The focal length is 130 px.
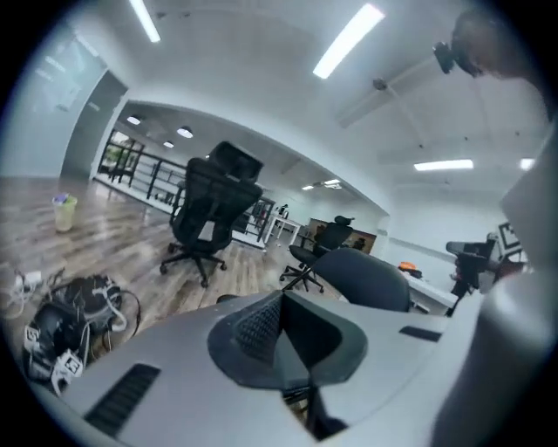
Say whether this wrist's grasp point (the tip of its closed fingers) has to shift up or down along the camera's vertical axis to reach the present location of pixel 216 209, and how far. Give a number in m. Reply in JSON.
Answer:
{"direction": "up", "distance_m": 0.173}

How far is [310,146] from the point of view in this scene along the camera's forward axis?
2594 millimetres

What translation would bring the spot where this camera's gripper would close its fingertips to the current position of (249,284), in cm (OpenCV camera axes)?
(-34.1, 57.2, 121.3)

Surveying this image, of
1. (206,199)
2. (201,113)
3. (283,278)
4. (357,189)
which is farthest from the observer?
(357,189)

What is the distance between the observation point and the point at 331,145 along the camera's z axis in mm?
2683

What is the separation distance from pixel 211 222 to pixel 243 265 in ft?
3.20

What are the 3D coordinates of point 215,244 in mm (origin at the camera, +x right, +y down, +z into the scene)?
(-519, 154, 984)

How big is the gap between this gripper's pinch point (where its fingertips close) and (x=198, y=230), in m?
0.96

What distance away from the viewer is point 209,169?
0.68 m

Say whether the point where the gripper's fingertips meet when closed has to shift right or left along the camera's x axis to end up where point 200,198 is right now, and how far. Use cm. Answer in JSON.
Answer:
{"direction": "left", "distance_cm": 53.9}

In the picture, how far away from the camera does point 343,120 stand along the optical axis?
2.42 m

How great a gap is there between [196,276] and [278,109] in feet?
10.70

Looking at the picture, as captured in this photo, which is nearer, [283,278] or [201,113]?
[283,278]

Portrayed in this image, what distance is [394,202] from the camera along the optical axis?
3.40m

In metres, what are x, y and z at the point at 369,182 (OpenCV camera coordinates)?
(2.359, -1.143, 3.074)

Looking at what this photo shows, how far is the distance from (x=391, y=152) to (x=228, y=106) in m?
4.01

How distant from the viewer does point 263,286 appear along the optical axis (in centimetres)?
138.4

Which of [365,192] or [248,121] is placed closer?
[248,121]

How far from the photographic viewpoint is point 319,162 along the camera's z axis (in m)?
2.70

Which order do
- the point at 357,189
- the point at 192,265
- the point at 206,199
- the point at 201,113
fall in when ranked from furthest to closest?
the point at 357,189 > the point at 201,113 > the point at 192,265 > the point at 206,199

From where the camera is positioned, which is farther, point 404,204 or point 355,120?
point 404,204

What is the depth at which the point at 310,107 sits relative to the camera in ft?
7.79

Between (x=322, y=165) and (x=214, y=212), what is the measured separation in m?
2.61

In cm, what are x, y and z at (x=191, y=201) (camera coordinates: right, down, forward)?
(-60.1, -16.3, 78.1)

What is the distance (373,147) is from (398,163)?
796mm

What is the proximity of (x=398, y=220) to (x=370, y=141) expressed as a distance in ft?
7.93

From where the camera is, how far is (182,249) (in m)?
1.13
